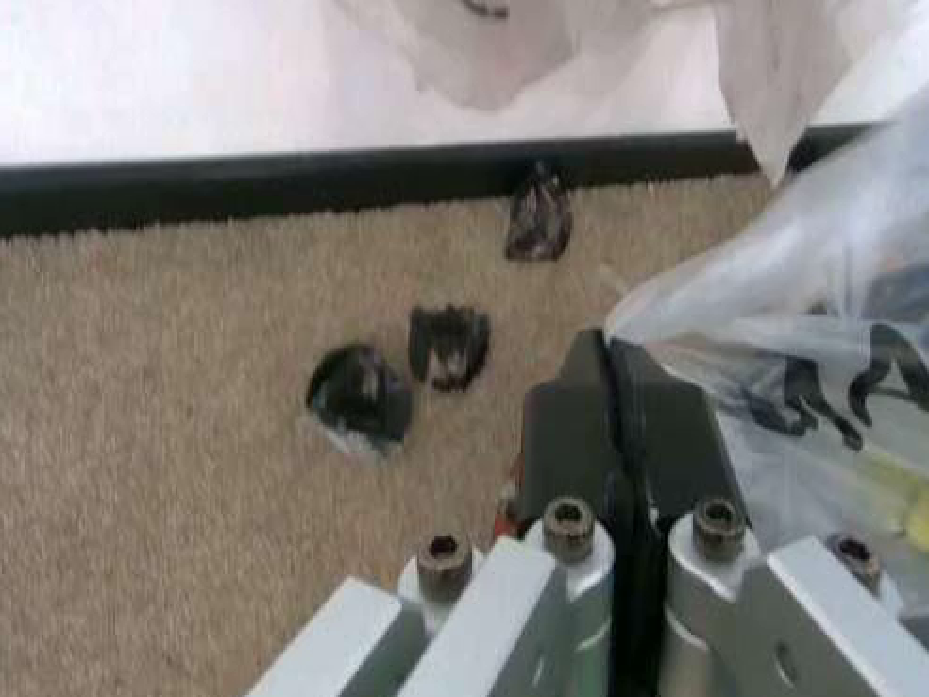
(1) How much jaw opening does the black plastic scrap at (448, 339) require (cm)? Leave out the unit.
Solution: 6.1
